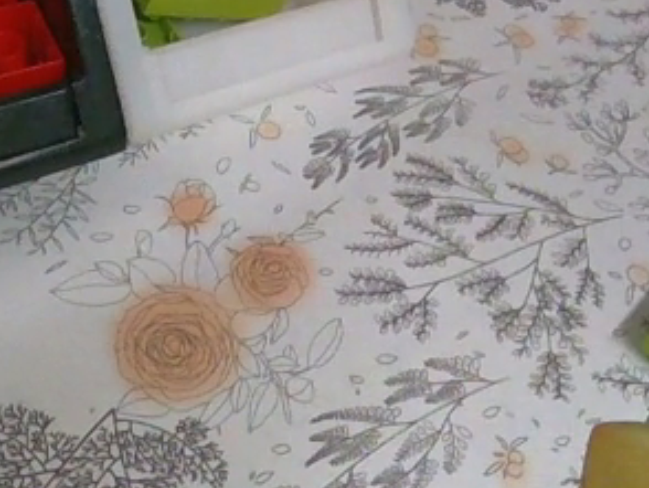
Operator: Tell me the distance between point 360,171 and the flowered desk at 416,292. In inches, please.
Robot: ~2.1 inches
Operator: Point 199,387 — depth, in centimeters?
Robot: The camera is 27.2 centimeters from point 199,387.
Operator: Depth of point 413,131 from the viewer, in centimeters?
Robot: Looks like 34.9 centimeters.
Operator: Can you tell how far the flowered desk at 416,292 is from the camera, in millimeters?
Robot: I'd say 307 millimeters.
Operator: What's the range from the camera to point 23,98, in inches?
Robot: That's 10.3 inches.
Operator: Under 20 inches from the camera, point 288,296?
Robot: Yep
